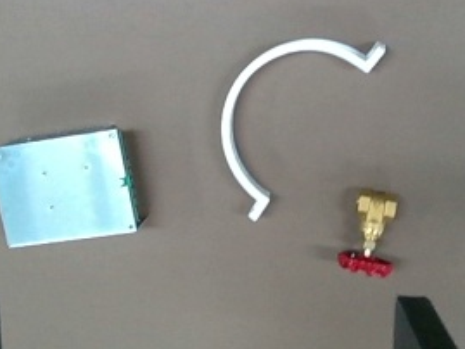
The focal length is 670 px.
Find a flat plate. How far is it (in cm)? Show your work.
Pixel: (63, 185)
Edges: (55, 136), (71, 240)
Apparent size = √((71 − 55)² + (240 − 136)²) = 105 px
Physical size ≈ 10.0 cm
Distance = focal length × physical size ÷ apparent size = 670 × 10.0 ÷ 105 = 63.8 cm
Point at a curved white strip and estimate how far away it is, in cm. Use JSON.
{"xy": [229, 118], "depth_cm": 61.9}
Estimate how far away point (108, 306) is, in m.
0.675
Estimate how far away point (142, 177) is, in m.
0.653
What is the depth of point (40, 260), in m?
0.676
